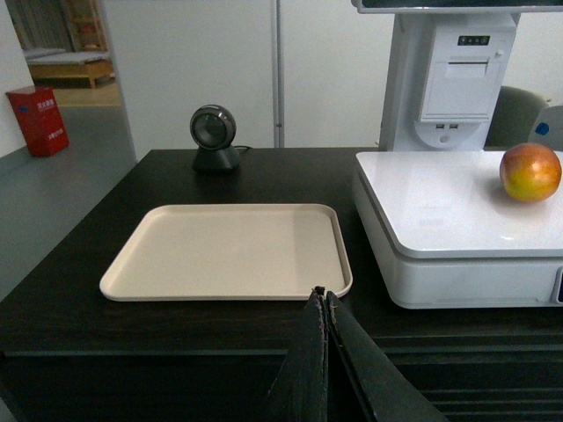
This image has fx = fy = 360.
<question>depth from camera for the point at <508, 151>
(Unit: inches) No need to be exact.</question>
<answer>17</answer>
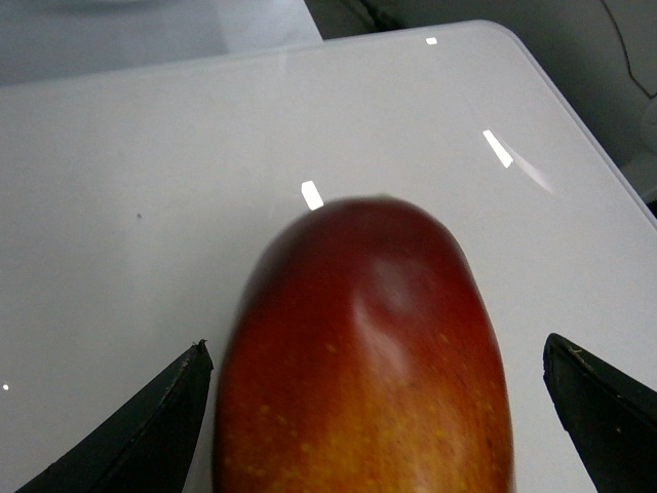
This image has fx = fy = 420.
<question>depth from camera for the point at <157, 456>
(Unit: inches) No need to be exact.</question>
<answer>3</answer>
